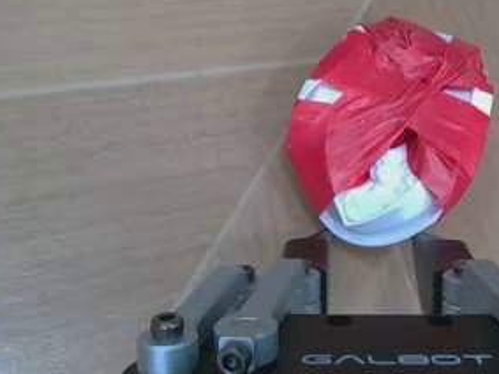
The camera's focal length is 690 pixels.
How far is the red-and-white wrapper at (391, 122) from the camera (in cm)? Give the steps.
True span ≈ 7.4 cm
Endpoints: (350, 240), (424, 28)
Apparent span = √((424 − 350)² + (240 − 28)²) = 225 px
Distance from the camera = focal length × true span / apparent span = 690 × 7.4 / 225 = 22.7 cm
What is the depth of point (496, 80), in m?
0.30
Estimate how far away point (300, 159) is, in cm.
22.2
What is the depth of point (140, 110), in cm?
23.6
